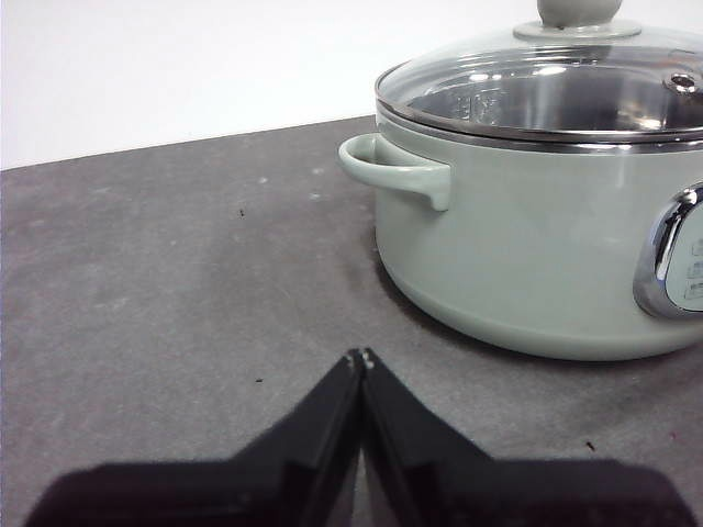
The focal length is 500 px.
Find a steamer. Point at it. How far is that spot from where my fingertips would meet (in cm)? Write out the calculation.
Where the fingertips would meet: pixel (359, 364), depth: about 13.3 cm
Steamer: pixel (527, 243), depth: about 24.0 cm
Forward = object depth - fingertip depth = 24.0 - 13.3 = 10.7 cm
Right of the fingertips: about 8.1 cm
Down from the fingertips: about -3.7 cm
Distance = sqrt(forward^2 + right^2 + down^2) = sqrt(10.7^2 + 8.1^2 + (-3.7)^2) = 13.9 cm
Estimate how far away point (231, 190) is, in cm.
56.1
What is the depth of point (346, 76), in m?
0.757
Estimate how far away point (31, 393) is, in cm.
30.5
